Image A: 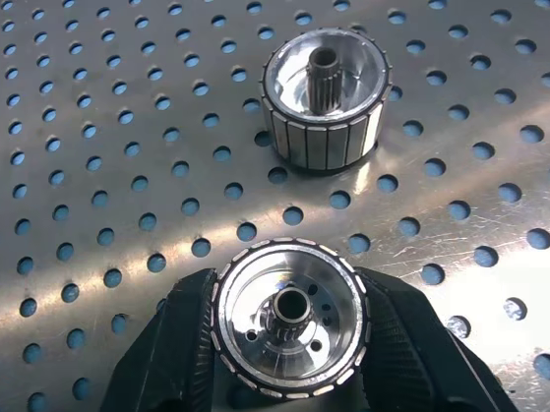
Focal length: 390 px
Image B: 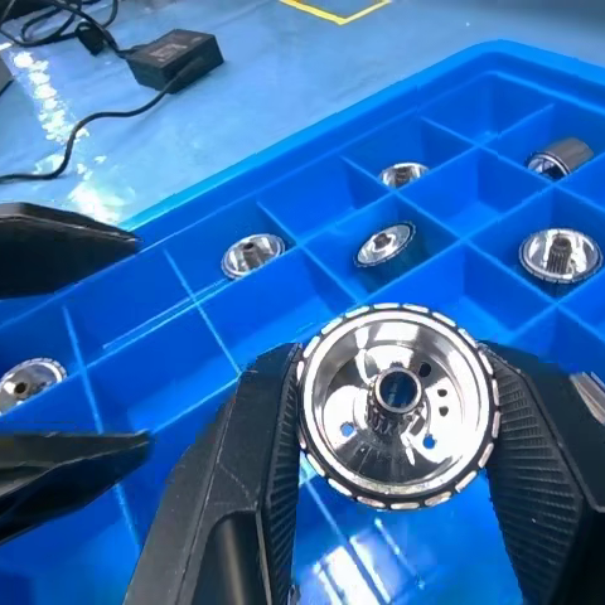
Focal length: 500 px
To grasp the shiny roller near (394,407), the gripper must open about 35 millimeters.
